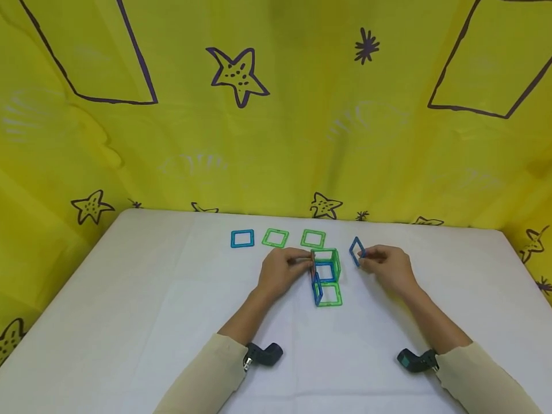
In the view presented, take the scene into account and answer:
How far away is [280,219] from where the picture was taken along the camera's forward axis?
2.345 ft

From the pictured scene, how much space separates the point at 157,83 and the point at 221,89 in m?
0.101

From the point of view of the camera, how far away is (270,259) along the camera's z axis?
55.0cm

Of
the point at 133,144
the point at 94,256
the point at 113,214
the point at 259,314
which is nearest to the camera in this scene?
the point at 259,314

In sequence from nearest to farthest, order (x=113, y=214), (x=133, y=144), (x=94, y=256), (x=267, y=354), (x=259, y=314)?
(x=267, y=354)
(x=259, y=314)
(x=133, y=144)
(x=94, y=256)
(x=113, y=214)

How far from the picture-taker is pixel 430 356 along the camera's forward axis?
410 mm

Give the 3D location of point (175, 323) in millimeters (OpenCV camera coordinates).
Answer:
(-186, 241, 522)

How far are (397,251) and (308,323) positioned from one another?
22.8 centimetres

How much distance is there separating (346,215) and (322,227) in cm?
7.2

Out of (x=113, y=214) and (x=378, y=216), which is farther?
(x=113, y=214)

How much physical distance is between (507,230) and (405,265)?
1.304 feet

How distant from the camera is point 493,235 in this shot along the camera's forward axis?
621 mm

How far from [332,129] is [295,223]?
29.4cm

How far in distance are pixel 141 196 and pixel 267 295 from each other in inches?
17.49

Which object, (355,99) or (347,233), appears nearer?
(355,99)

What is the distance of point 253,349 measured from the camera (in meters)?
0.446

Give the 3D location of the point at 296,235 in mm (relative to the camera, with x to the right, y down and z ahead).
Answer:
(51, 77, 668)

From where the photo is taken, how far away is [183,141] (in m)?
0.554

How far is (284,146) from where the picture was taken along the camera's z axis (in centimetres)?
54.5

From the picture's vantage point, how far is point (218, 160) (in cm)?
59.6

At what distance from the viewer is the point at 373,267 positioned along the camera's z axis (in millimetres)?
522

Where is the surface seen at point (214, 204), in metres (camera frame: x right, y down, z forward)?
(-0.155, -0.007, 0.712)

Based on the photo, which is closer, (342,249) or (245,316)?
(245,316)
